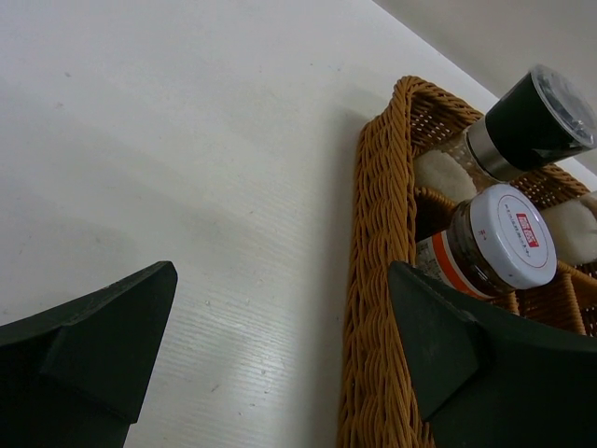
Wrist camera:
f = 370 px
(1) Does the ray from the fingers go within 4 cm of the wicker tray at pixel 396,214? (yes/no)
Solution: No
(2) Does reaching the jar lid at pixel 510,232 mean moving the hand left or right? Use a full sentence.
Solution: Compared with the jaws, the jar lid at pixel 510,232 is off to the right.
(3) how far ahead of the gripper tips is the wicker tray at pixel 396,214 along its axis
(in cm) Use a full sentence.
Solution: Looking down the gripper's axis, the fingertips are behind the wicker tray at pixel 396,214 by 6.8 cm.
